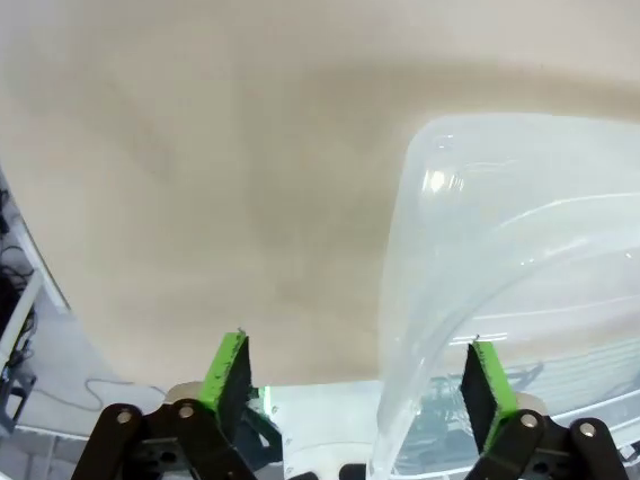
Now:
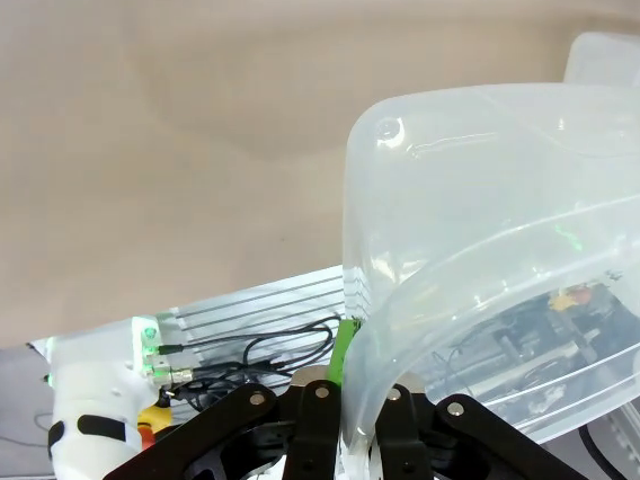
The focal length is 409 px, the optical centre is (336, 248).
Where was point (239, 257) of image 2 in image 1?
[618, 323]
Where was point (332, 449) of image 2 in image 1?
on the gripper
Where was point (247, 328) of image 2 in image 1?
hidden
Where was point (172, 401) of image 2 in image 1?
hidden
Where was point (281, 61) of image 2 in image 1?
out of view
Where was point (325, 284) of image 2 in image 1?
hidden
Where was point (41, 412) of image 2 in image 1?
[95, 377]
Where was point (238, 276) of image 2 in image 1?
[603, 339]
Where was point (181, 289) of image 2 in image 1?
[561, 346]
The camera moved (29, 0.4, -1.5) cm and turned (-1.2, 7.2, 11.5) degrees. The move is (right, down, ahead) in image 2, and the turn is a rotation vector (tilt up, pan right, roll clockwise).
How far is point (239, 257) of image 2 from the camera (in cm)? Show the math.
In image 1: (618, 323)
Lens distortion: too large to triangulate
Estimated depth ≈ 32.9 cm
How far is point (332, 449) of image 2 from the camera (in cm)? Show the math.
In image 1: it moves with the camera, so can't triangulate
Estimated depth ≈ 9.1 cm
